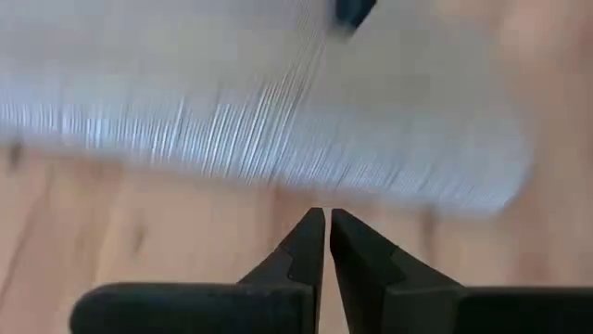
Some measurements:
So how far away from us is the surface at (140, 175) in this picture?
20.9 centimetres
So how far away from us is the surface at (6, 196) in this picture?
19.4 centimetres
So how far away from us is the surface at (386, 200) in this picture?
22.8 centimetres
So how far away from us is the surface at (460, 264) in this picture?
22.0 centimetres
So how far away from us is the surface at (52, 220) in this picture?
19.2 centimetres
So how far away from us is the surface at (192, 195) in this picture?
21.0 centimetres
